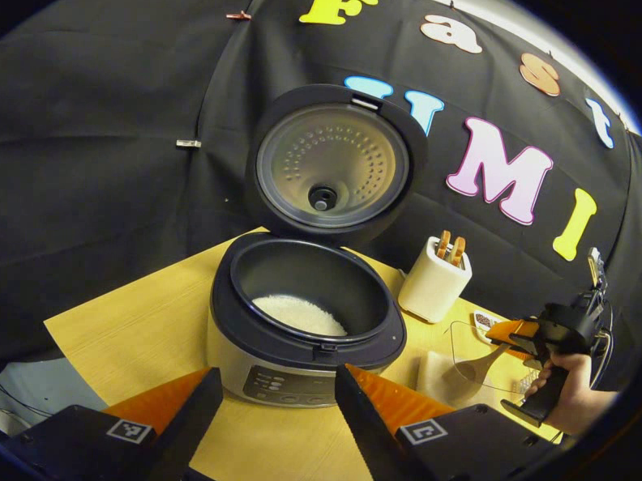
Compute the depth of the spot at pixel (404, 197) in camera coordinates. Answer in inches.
The camera is 14.1 inches from the spot at pixel (404, 197).
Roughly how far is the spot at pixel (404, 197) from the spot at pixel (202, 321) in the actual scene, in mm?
I get 379 millimeters.
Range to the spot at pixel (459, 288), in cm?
51.3 centimeters from the camera.
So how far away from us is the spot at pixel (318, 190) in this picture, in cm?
Roughly 35.9 centimeters.
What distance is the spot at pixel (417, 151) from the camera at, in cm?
It's about 30.2 centimeters away.
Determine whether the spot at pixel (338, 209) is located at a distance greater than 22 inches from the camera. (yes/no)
No.
